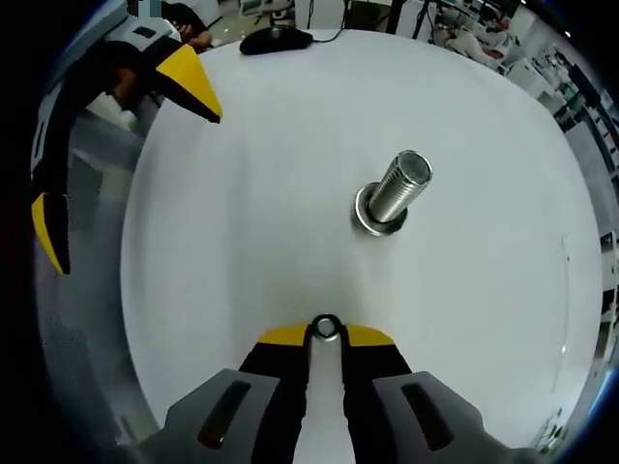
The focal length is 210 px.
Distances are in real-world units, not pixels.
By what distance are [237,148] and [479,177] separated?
23.1 cm

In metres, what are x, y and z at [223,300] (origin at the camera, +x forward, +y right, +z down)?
(0.126, -0.064, 0.044)

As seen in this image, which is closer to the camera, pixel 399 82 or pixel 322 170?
pixel 322 170

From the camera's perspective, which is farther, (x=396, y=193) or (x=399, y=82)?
(x=399, y=82)

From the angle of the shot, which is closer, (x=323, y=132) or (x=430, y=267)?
(x=430, y=267)

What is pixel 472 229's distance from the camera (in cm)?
13.8

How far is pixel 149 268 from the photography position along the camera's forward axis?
131 mm

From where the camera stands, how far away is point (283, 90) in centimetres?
17.5

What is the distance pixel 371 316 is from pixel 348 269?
0.116 ft

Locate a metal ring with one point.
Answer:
(369,221)

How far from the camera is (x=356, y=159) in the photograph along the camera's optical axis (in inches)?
5.97

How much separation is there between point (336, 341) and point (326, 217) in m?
0.084

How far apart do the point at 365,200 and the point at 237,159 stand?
0.108 metres

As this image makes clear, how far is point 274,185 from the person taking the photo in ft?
0.479

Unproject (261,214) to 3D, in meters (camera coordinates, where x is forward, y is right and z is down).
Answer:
(0.141, -0.039, -0.016)

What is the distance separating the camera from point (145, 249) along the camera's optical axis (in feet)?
0.442

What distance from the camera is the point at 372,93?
0.571 ft

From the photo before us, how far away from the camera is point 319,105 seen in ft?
0.549
